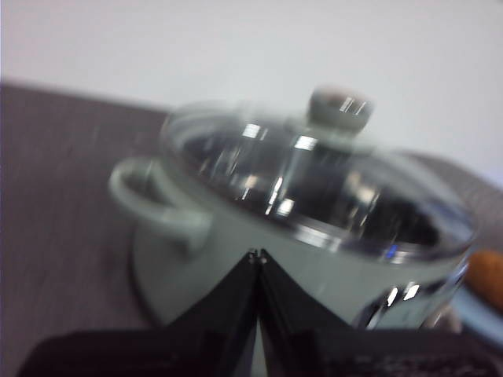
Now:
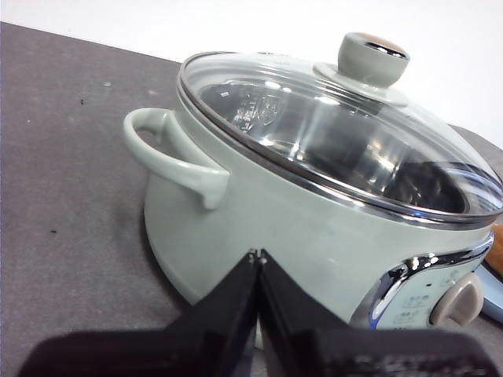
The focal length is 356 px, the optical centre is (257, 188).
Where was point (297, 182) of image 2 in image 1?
[275, 227]
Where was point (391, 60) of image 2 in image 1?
[357, 108]
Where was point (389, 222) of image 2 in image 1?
[365, 260]
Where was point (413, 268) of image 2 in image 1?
[390, 301]
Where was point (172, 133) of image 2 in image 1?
[157, 182]
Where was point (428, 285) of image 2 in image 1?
[406, 316]
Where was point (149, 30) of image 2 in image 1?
[135, 81]
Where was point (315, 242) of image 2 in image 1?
hidden
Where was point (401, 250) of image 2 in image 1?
[378, 284]
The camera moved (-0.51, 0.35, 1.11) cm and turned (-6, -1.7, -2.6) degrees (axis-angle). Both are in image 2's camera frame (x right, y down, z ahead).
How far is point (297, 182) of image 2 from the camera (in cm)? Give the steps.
Same point in image 1: (275, 227)
Lens distortion: small
Corrected for the turn = (275, 227) rotated by (6, 1.7, 2.6) degrees = (285, 191)
Shift in x = 285 - 297 = -12 px
Pixels from centre = 285 - 257 = 28 px
Depth = (focal length * move right - pixels from centre * move ahead) / shift = (356 * (-0.51) - 28 * 1.11) / (-12) = (-181.56 - 31.08) / (-12) = -212.64 / (-12) = 17.7 cm
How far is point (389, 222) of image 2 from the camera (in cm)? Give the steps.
Same point in image 1: (365, 260)
Lens distortion: small
Corrected for the turn = (365, 260) rotated by (6, 1.7, 2.6) degrees = (372, 227)
Shift in x = 372 - 389 = -17 px
Pixels from centre = 372 - 257 = 115 px
Depth = (focal length * move right - pixels from centre * move ahead) / shift = (356 * (-0.51) - 115 * 1.11) / (-17) = (-181.56 - 127.65) / (-17) = -309.21 / (-17) = 18.2 cm
